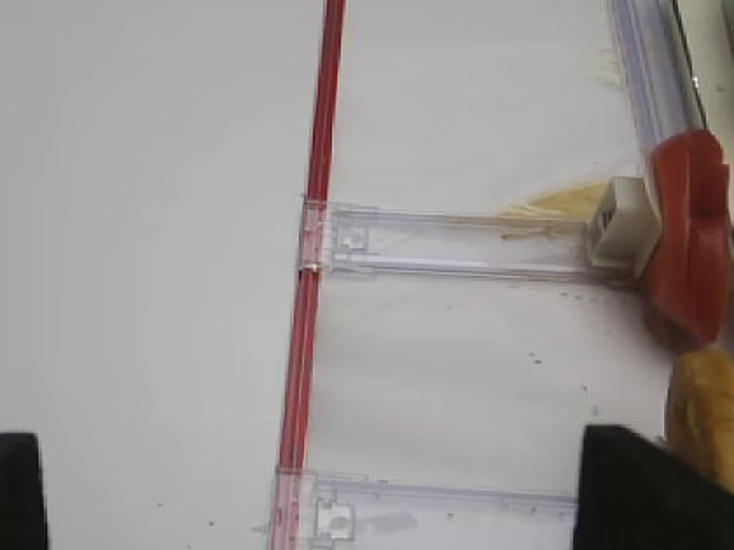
- How far is the spot at column 79, row 316 from where the picture was taken in cm? Roughly is fine.
= 38
- Less than 5 cm between the lens and the spot at column 623, row 486?
= No.
- Is the camera more than 83 cm away from the spot at column 63, row 350?
= No.
- Is the spot at column 633, row 2 farther from the camera than the spot at column 276, row 226?
= Yes.
- What's the range from the camera to the spot at column 144, row 259 in cm? Roughly is fine.
= 40
